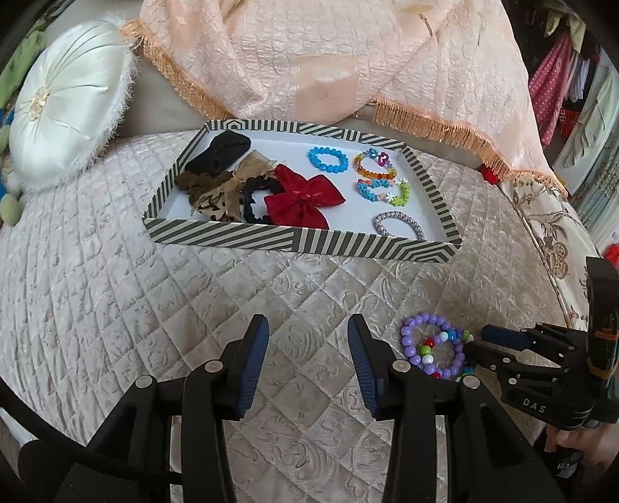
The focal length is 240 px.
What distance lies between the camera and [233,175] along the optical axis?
24.2cm

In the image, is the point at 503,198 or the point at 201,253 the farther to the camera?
the point at 503,198

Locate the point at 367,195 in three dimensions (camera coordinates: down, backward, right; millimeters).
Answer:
(-71, -292, 73)

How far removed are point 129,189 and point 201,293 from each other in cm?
21.9

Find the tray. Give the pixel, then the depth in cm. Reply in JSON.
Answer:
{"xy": [230, 237], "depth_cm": 20.9}

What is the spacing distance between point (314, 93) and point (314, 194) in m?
0.226

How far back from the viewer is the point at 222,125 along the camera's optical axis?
328mm

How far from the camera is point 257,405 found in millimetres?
141

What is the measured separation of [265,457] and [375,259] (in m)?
0.207

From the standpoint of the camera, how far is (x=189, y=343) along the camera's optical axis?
16.2 cm

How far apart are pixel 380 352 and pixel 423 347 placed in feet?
0.394

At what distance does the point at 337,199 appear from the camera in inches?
10.72

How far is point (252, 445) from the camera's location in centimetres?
12.1

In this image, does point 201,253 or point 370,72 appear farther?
point 370,72

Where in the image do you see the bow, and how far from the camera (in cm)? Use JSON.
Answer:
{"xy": [304, 201], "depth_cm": 23.8}

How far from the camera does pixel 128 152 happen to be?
324 mm

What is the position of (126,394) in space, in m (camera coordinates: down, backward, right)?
(0.048, -0.053, -0.062)

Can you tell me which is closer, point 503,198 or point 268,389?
point 268,389

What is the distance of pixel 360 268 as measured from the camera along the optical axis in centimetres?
23.3
